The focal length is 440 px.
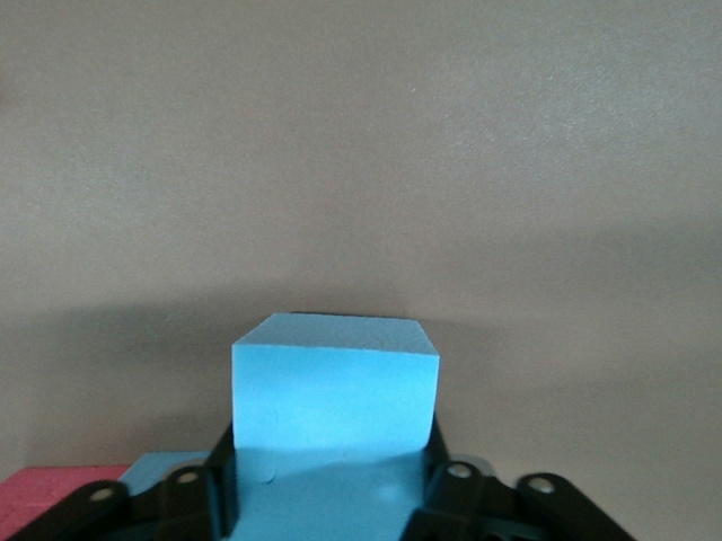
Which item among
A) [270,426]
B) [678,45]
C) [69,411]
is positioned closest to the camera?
[270,426]

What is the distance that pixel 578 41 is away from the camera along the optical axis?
17.1 centimetres

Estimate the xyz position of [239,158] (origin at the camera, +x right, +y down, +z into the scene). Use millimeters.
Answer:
(-51, -47, 179)

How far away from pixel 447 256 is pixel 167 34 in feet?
0.480

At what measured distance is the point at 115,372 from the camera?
19.4 cm

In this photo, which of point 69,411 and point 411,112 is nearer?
point 411,112

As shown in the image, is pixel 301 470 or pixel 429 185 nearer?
pixel 301 470

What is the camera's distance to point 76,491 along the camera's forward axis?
10.5 centimetres

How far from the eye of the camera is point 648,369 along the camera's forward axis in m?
0.186

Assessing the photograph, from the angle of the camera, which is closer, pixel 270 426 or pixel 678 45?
pixel 270 426

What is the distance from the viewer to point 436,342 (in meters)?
0.188

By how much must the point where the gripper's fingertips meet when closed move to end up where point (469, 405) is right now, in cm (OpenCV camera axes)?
(5.7, -0.1, 2.7)

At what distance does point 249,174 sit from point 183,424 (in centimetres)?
11.5

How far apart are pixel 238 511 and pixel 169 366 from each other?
0.273ft

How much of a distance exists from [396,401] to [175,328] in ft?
0.373

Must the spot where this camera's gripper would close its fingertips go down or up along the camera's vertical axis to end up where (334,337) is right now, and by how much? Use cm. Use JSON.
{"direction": "up", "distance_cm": 4.0}

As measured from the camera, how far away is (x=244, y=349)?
0.119 metres

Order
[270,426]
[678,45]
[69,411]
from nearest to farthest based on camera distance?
[270,426]
[678,45]
[69,411]

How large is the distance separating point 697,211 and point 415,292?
0.393 feet

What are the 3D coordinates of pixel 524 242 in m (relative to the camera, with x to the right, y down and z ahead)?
(0.067, -0.012, 0.181)

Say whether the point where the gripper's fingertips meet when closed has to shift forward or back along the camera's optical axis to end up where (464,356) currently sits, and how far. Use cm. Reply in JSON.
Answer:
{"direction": "forward", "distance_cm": 2.5}

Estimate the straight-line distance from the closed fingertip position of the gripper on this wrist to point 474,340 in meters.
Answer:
0.070

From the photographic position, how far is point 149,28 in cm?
17.6

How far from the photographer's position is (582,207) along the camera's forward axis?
17.9cm

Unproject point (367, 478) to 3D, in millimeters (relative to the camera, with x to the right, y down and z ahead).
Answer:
(1, 58, 123)

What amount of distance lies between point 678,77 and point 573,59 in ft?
0.137

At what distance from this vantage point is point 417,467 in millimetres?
123
